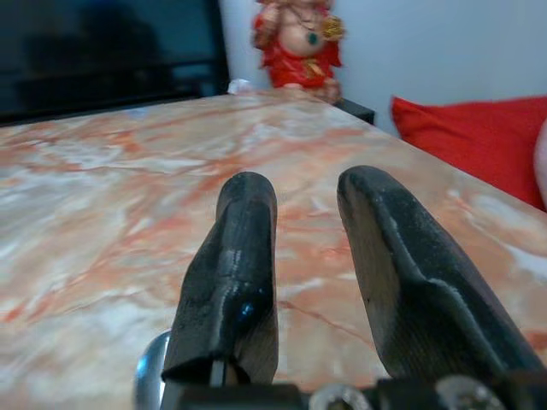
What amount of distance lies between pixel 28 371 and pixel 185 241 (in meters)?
0.139

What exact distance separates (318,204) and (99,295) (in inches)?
8.13

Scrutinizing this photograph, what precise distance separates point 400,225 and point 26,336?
0.259m

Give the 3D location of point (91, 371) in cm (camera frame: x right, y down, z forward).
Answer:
(-10.6, 9.9, 20.0)

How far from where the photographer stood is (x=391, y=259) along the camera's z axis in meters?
0.068

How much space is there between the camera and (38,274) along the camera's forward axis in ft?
0.919

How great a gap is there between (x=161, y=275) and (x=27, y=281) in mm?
109

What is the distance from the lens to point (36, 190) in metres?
0.425

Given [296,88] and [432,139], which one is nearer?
[432,139]

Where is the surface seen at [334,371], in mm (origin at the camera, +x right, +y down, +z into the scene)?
(33, 94, 189)

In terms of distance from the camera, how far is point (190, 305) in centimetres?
7.2

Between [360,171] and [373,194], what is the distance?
2.0 centimetres

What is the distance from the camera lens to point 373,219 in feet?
0.243

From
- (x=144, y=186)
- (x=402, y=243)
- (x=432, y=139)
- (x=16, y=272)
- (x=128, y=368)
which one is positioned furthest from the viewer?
(x=432, y=139)

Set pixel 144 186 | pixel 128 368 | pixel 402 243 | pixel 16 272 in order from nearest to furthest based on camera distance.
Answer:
pixel 402 243 < pixel 128 368 < pixel 16 272 < pixel 144 186

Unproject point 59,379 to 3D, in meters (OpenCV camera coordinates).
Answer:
(-0.123, 0.102, 0.196)

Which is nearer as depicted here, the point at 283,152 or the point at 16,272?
the point at 16,272

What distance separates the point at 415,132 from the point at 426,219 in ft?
2.763

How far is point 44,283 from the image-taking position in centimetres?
27.0

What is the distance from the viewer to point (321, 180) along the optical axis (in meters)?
0.390

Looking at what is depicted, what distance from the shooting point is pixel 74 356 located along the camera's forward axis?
8.21 inches

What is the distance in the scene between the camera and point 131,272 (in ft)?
0.904
